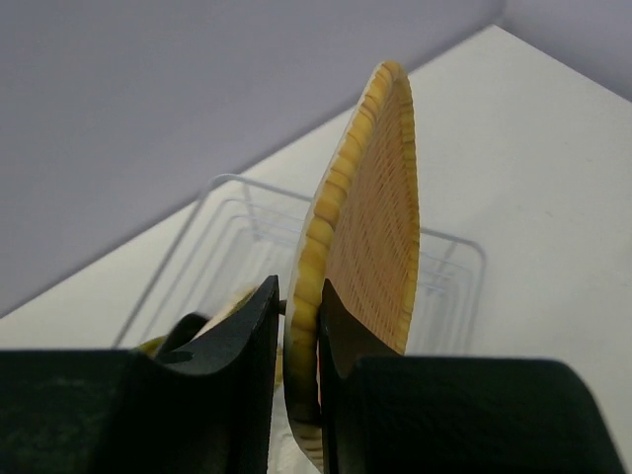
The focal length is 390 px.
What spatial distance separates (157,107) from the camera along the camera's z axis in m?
0.43

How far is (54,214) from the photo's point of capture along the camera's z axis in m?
0.45

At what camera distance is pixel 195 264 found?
0.52 m

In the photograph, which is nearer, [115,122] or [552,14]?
[115,122]

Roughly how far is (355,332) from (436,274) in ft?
1.38

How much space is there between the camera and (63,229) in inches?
18.39

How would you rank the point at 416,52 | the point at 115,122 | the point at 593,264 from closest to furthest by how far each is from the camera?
1. the point at 115,122
2. the point at 593,264
3. the point at 416,52

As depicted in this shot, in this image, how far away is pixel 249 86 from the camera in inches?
19.15

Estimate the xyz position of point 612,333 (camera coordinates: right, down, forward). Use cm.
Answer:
(34.5, 10.9, 44.2)

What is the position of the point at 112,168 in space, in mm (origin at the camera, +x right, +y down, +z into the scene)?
(-237, -83, 450)

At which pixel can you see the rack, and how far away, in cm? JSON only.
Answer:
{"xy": [449, 262], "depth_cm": 49.4}

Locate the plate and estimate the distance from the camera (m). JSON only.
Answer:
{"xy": [370, 237], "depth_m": 0.212}

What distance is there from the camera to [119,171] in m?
0.46

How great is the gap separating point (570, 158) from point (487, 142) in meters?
0.12

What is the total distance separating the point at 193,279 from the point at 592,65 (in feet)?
2.40

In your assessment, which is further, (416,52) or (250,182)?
(416,52)

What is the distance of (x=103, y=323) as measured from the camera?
1.585ft

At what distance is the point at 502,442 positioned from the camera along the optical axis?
0.03 metres

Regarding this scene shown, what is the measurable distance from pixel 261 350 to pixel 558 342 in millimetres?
467
